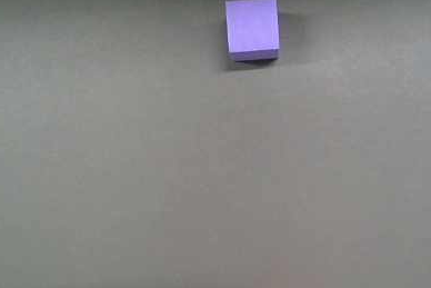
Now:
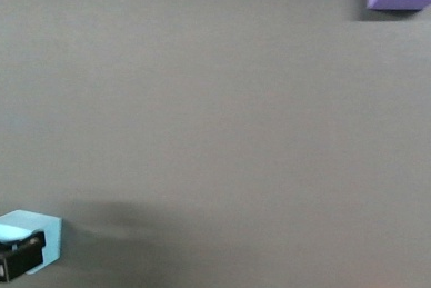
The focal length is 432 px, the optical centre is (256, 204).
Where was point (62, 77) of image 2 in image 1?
out of view
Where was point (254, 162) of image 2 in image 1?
[153, 199]
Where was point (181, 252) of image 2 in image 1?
[97, 286]
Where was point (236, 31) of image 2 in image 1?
[124, 88]
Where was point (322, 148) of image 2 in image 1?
[210, 181]
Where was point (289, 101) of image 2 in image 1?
[176, 143]
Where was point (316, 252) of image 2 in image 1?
[217, 274]
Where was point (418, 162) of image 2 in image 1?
[293, 185]
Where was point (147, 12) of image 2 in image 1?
[48, 79]
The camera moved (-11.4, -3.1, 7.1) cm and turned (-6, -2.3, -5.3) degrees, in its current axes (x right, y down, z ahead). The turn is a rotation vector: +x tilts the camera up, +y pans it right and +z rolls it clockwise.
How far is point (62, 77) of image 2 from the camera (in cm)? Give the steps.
Same point in image 1: out of view, so can't triangulate
Depth by eye ≈ 53.4 cm
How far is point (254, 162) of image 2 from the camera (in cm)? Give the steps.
Same point in image 1: (153, 199)
Lens distortion: small
Corrected for the turn = (153, 199) rotated by (6, 2.3, 5.3) degrees = (173, 145)
Parallax in x = 173 − 254 = -81 px
Pixels from centre = 173 − 256 = -83 px
Depth = (focal length × move right − pixels from centre × move ahead) ÷ parallax = (432 × (-11.4) − (-83) × 7.1) ÷ (-81) = (-4924.8 − (-589.3)) ÷ (-81) = -4335.5 ÷ (-81) = 53.5 cm
